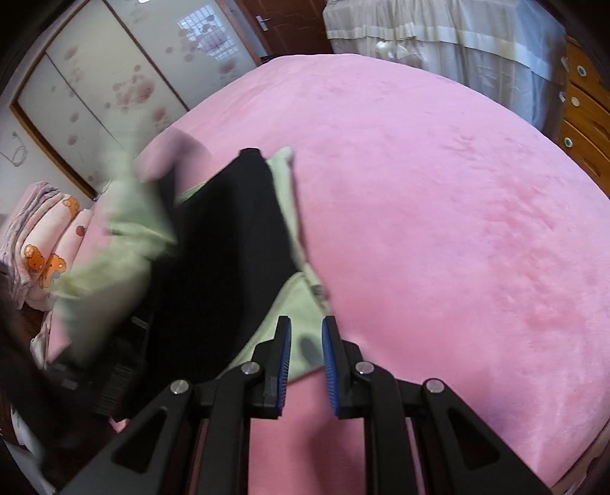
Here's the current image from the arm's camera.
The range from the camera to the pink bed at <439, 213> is 16 centimetres.
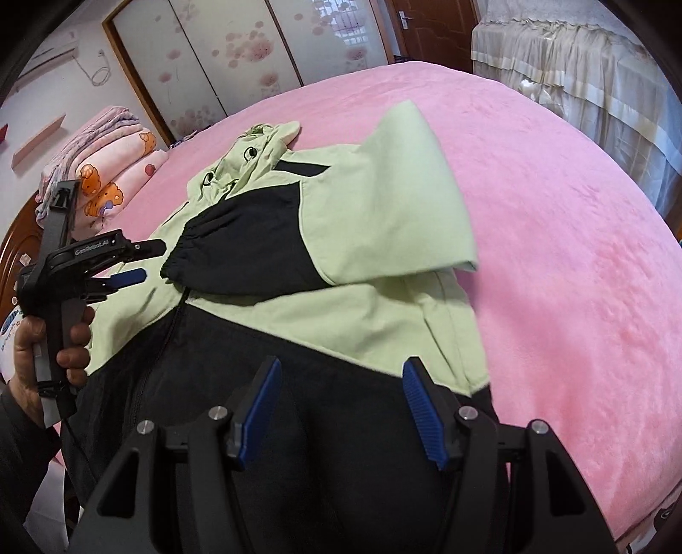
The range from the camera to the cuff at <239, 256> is 26 centimetres.
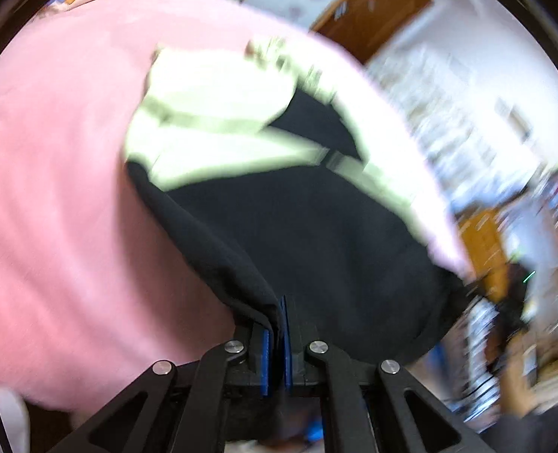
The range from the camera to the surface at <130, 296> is 14 centimetres.
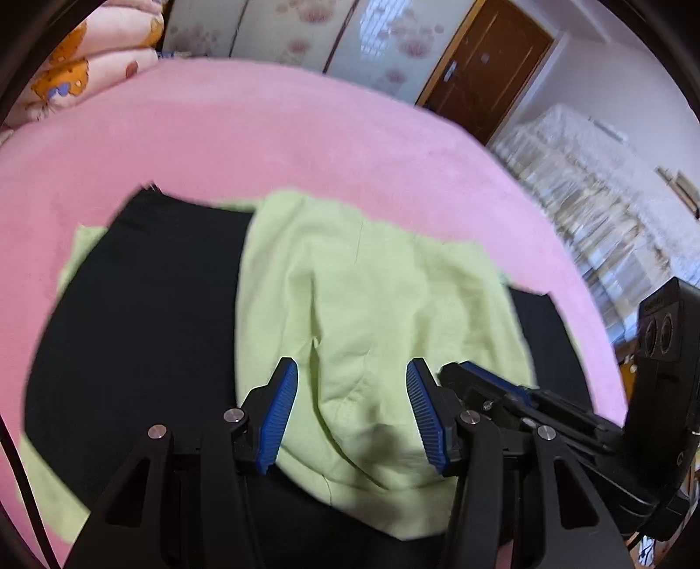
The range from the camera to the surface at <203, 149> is 28 centimetres.
